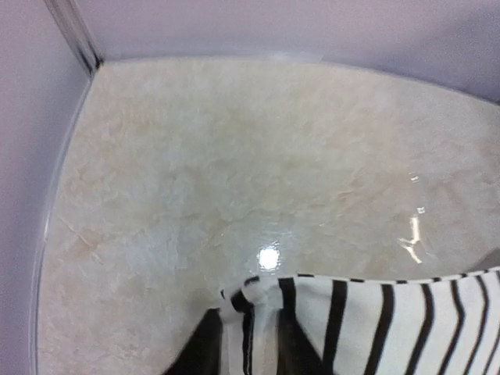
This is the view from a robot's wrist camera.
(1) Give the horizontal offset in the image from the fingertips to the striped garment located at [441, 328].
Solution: Right 230 mm
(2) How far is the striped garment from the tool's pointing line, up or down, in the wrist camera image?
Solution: Down 164 mm
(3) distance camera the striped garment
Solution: 225 mm
